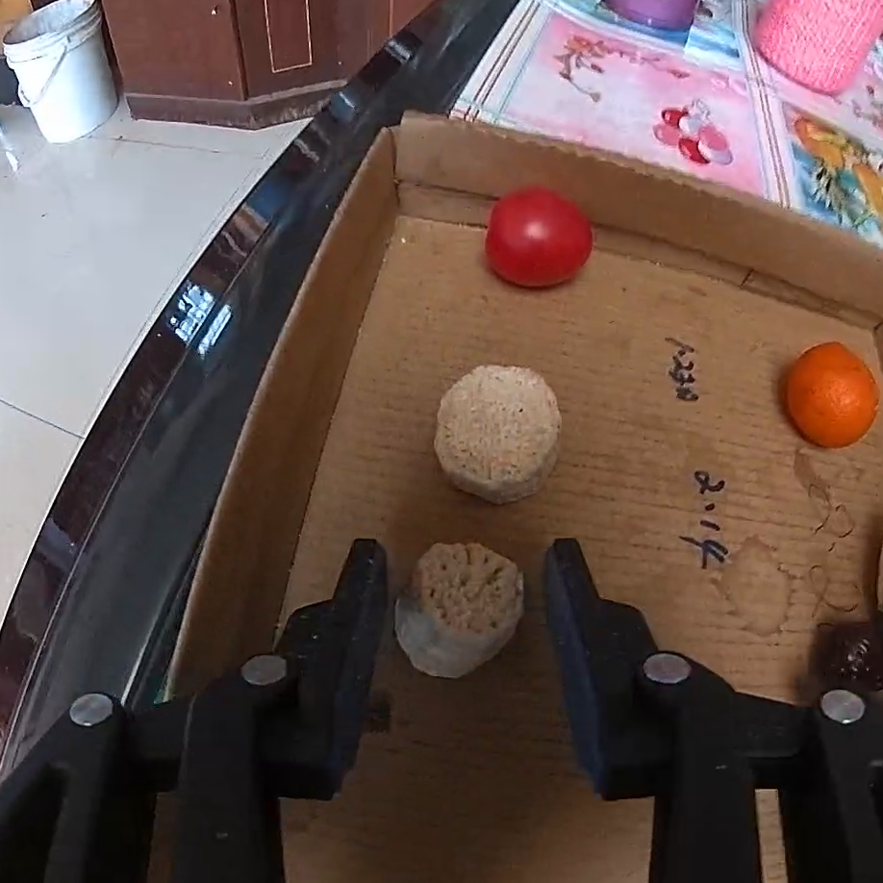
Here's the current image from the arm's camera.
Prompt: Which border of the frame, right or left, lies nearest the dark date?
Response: Right.

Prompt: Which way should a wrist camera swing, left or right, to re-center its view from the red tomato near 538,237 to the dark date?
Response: Right.

